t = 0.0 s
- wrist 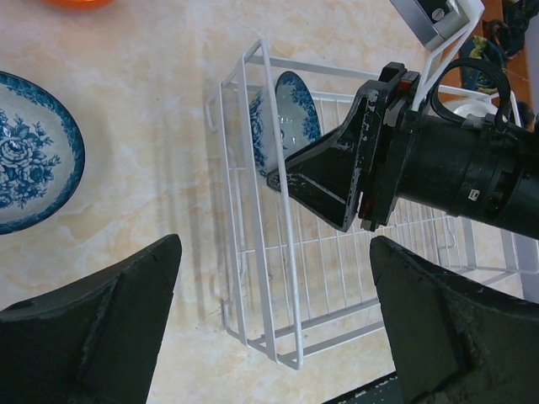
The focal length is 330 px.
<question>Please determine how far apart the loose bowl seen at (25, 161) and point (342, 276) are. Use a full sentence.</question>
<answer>The distance from the loose bowl seen at (25, 161) to point (342, 276) is 0.369 m.</answer>
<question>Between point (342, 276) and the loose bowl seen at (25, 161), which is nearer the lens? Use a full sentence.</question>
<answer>The loose bowl seen at (25, 161) and point (342, 276) differ in depth, and the closer of them is the loose bowl seen at (25, 161).</answer>
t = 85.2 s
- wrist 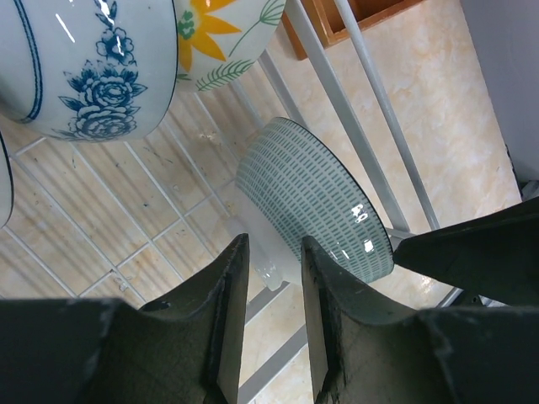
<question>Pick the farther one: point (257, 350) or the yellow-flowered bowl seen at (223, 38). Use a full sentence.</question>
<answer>Of point (257, 350) and the yellow-flowered bowl seen at (223, 38), the one sitting further away is point (257, 350).</answer>
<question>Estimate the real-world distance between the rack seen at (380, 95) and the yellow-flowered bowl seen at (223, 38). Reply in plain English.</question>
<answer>Straight-line distance, the rack seen at (380, 95) to the yellow-flowered bowl seen at (223, 38): 0.078 m.</answer>
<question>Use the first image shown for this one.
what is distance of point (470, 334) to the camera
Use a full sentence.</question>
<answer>Relative to the camera, point (470, 334) sits at a depth of 0.072 m.</answer>
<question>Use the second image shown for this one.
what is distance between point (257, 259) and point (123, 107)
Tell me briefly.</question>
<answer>The estimated distance from point (123, 107) to point (257, 259) is 0.097 m.</answer>
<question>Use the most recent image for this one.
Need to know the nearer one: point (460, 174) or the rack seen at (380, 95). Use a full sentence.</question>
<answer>Between the rack seen at (380, 95) and point (460, 174), the nearer to the camera turns out to be the rack seen at (380, 95).</answer>
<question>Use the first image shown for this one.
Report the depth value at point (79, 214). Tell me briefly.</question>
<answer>The distance from the camera to point (79, 214) is 0.298 m.</answer>
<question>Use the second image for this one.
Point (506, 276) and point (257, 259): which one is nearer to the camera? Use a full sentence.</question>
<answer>Between point (506, 276) and point (257, 259), the one more in the foreground is point (506, 276).</answer>
